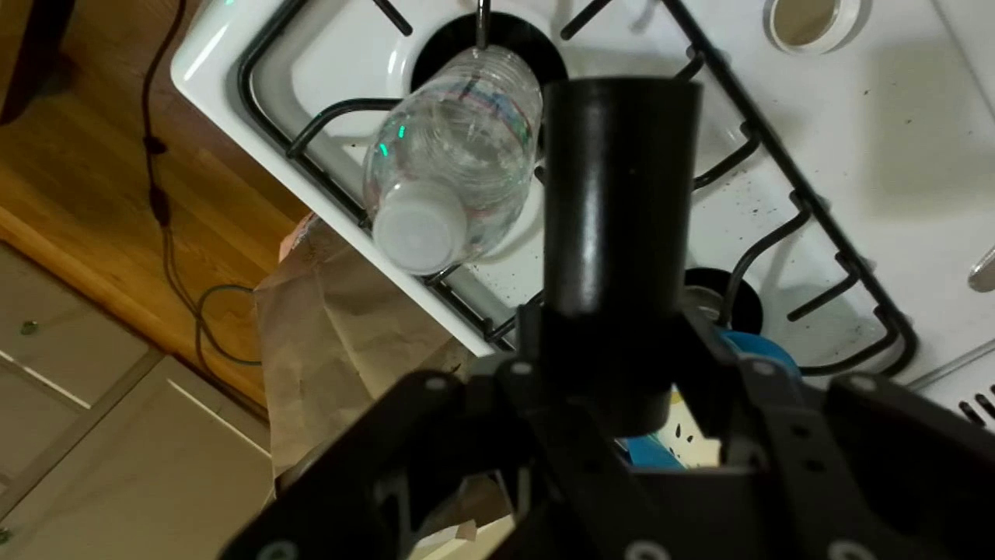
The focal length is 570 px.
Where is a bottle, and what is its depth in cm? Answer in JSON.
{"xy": [451, 156], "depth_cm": 18.9}
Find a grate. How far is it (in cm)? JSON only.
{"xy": [703, 55], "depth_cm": 32.3}
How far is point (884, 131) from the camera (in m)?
0.336
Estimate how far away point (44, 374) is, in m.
1.441
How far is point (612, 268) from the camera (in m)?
0.140
